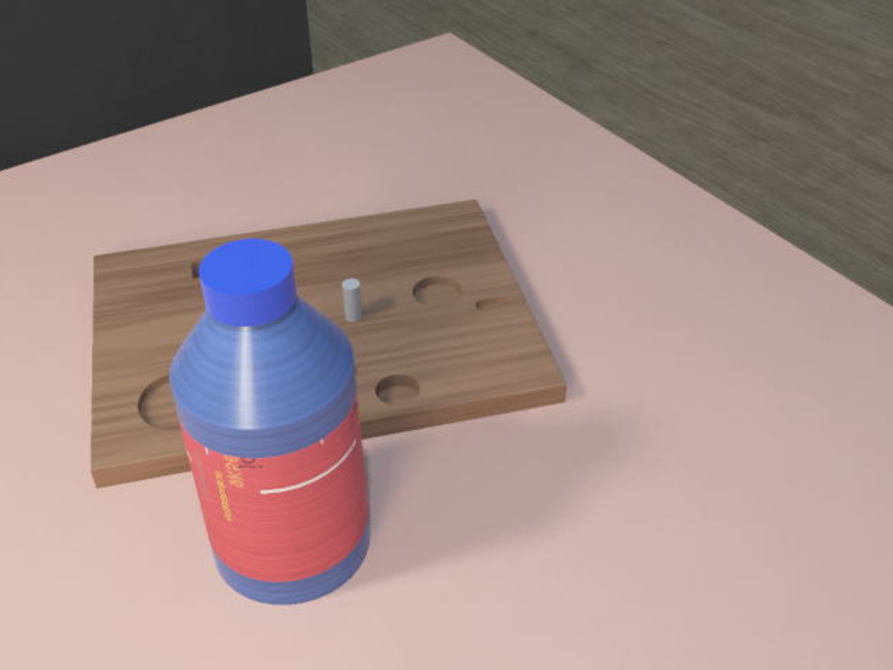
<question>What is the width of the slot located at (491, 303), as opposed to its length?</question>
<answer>0.9 centimeters.</answer>
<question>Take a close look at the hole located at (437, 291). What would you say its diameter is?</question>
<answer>2.5 centimeters.</answer>
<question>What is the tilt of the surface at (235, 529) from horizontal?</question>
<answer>90°.</answer>
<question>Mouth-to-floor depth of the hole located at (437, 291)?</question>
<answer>0.6 centimeters.</answer>
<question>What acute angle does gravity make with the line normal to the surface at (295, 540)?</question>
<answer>90°.</answer>
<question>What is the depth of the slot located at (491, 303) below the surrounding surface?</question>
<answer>0.4 centimeters.</answer>
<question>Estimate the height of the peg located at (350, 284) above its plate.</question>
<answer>2.0 centimeters.</answer>
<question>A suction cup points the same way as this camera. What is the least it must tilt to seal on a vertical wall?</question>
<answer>41°.</answer>
